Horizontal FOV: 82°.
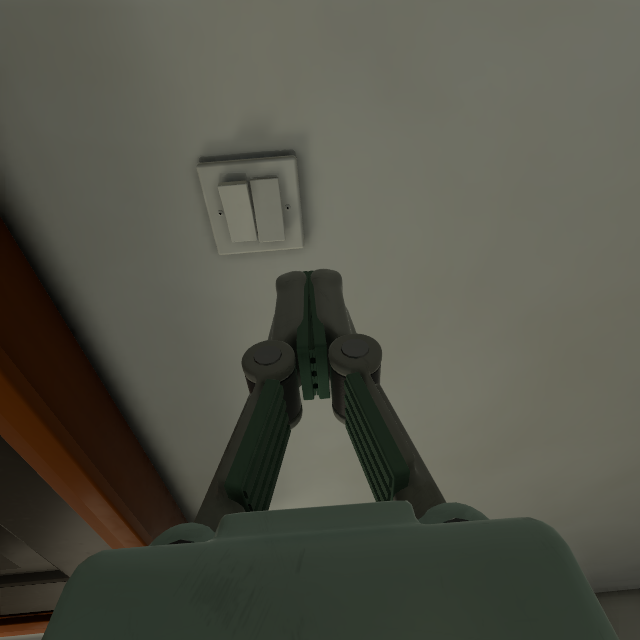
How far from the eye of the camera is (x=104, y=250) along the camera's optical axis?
1.179 feet

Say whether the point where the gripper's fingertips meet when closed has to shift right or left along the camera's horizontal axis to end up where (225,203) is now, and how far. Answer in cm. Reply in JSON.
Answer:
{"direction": "left", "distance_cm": 8.0}

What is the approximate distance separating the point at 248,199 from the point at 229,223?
0.03 meters

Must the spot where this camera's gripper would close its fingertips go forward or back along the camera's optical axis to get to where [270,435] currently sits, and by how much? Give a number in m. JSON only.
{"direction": "back", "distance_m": 0.046}

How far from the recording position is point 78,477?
0.38 m

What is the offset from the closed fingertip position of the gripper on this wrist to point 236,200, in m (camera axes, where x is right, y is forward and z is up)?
(-0.070, 0.185, 0.104)

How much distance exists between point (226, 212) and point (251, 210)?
23 mm

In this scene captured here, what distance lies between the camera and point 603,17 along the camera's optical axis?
27.3 centimetres

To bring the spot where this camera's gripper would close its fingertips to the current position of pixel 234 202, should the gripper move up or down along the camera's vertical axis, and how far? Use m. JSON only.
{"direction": "up", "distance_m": 0.102}

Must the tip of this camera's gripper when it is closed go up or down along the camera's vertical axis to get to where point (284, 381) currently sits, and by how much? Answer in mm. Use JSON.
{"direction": "down", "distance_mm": 18}

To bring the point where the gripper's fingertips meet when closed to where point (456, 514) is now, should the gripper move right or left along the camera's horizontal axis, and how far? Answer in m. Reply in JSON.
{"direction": "right", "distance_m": 0.027}

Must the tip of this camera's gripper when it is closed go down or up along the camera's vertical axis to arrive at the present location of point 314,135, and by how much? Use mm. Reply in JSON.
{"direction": "up", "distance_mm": 155}

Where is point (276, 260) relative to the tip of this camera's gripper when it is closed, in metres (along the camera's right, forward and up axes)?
(-0.042, 0.241, 0.060)

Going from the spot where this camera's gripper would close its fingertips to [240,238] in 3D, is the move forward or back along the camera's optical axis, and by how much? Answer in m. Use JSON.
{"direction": "forward", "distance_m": 0.210}

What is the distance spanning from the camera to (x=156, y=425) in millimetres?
524

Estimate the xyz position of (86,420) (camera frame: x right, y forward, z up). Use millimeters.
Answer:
(-271, 423, -116)

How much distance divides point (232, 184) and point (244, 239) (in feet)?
0.18

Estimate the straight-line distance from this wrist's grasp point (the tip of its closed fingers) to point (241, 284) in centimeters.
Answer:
27.1

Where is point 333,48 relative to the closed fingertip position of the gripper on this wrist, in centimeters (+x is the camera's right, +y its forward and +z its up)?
(1.3, 13.8, 20.3)

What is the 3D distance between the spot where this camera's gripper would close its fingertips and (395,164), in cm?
24.6
